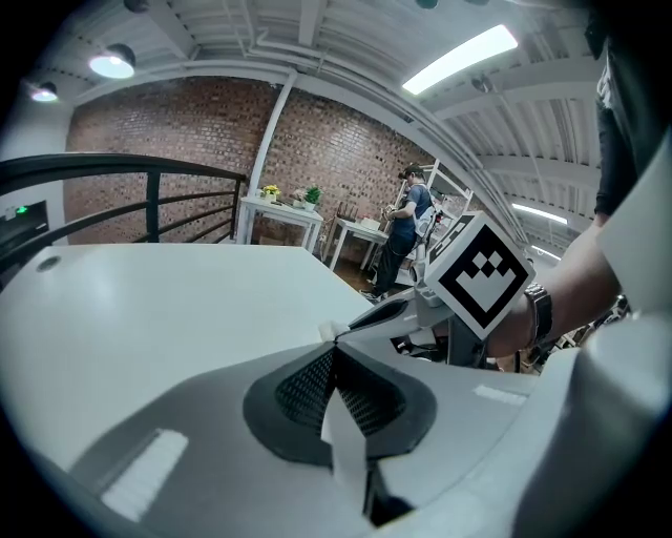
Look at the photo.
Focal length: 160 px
(1) Please report the distance between the lens and the person at (404, 227). Report lengths in meters. No need to be exact. Leave out the unit.
Solution: 1.5
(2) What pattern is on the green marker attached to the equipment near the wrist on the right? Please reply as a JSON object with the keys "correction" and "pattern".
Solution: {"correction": "The marker is black and white, not green.", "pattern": "a black square containing a white blocky shape"}
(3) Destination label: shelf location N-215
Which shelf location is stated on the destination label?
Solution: The stated shelf location is N-215.
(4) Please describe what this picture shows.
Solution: The picture is a wide-angle view of a gripper over a white table in a room with a brick wall, with a person standing near smaller white tables in the background and another person's arm visible at the right.
